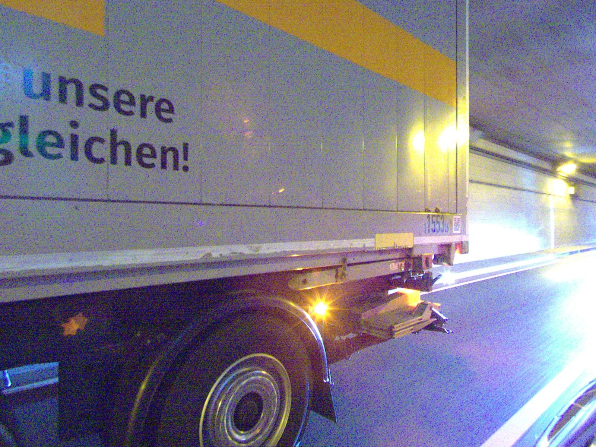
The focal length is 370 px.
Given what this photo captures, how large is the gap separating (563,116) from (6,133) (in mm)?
14106

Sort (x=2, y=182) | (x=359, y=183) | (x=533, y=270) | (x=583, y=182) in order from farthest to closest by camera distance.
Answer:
(x=583, y=182)
(x=533, y=270)
(x=359, y=183)
(x=2, y=182)

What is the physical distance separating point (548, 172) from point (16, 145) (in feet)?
71.8

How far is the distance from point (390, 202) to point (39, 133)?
84.8 inches

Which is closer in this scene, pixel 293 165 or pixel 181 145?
pixel 181 145

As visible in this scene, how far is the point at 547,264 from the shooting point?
1340cm

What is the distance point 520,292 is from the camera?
26.6 feet

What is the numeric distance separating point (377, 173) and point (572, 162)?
2172 cm

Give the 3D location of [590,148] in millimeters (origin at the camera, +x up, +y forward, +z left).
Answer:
(3191, 16882, -12917)

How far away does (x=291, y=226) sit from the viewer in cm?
188

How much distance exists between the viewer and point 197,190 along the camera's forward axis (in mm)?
1611

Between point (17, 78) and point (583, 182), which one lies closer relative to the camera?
point (17, 78)

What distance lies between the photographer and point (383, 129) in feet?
8.75

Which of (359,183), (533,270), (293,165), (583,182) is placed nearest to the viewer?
(293,165)

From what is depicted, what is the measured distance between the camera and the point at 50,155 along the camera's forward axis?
4.15 ft

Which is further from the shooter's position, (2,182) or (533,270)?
(533,270)

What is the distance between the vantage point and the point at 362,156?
2.51 meters

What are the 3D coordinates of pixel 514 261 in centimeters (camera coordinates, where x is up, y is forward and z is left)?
(-123, 1285, -730)

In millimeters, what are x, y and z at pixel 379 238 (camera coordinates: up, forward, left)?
(-99, 2559, -556)

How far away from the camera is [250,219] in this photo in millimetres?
1854

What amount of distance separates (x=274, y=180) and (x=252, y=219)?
256 mm

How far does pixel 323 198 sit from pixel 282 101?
58 cm

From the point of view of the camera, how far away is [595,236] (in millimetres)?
24772
